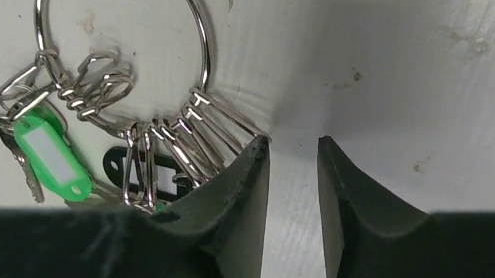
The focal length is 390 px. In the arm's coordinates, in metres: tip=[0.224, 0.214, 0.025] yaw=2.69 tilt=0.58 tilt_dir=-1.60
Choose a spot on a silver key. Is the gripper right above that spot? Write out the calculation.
Silver key: at (32, 182)
Spot straight below the gripper: (299, 134)
Offset right in the image ≈ -0.148 m
Offset up in the image ≈ -0.046 m
Image right, in the arm's axes = (cos(yaw), sin(yaw)) = (cos(2.69), sin(2.69)) = (-0.900, 0.436)
Image up, in the arm's axes = (-sin(yaw), cos(yaw)) = (-0.436, -0.900)
Move = offset right × image right + offset up × image up = -0.148 × (-0.900, 0.436) + (-0.046) × (-0.436, -0.900) = (0.153, -0.023) m
Target = tip + move = (0.224, 0.214) + (0.153, -0.023) = (0.377, 0.191) m
Length of the move = √(0.153² + (-0.023)²) = 0.155 m
Lined up (within 0.02 m)? 0.155 ≥ 0.02, so no
